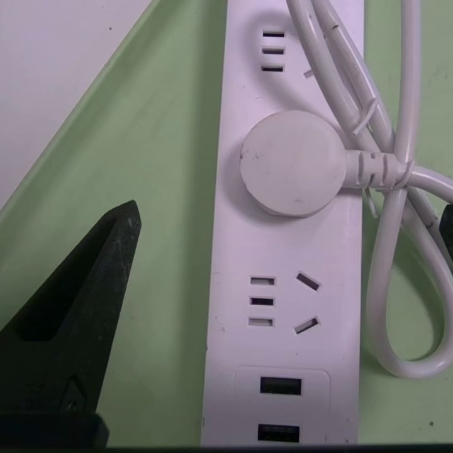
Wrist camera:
**Question:** Which direction in the image, down or up, should the power strip be moved toward the round white plug?
**Answer:** up

**Question:** Is the round white plug more than 2 centimeters wide from edge to edge? (yes/no)
**Answer:** yes

